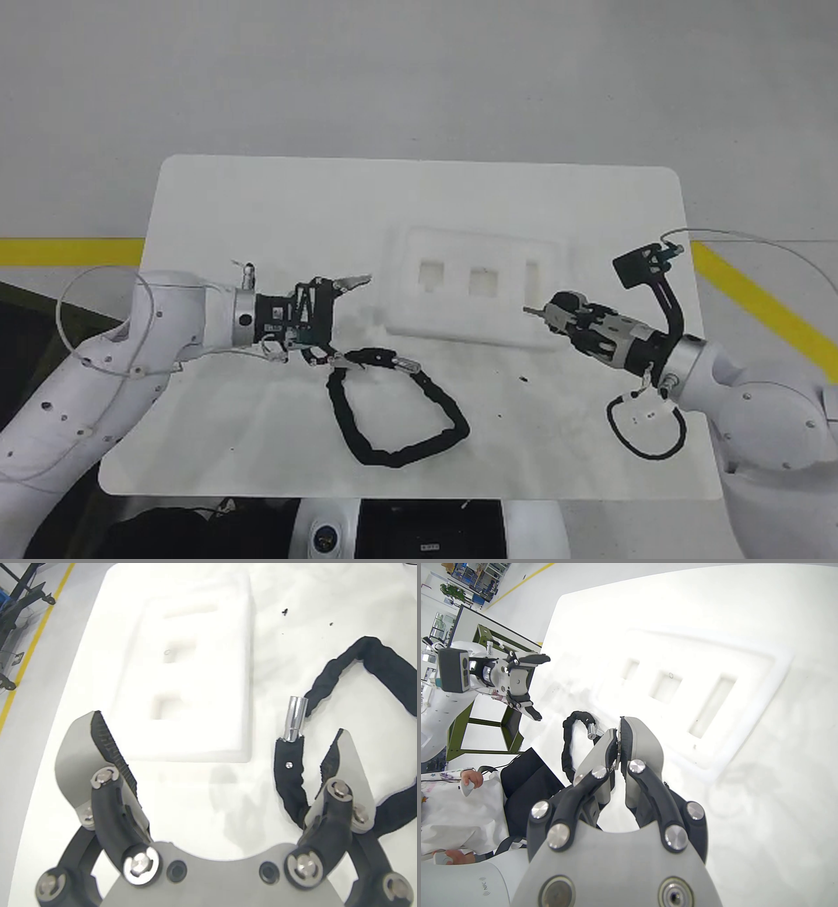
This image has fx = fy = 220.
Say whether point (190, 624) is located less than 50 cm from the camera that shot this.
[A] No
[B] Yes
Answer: [B] Yes
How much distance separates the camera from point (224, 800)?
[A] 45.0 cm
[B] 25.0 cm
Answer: [B] 25.0 cm
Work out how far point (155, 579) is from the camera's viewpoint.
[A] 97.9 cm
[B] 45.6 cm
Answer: [B] 45.6 cm
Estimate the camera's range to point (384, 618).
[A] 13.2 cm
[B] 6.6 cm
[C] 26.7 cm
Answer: [C] 26.7 cm
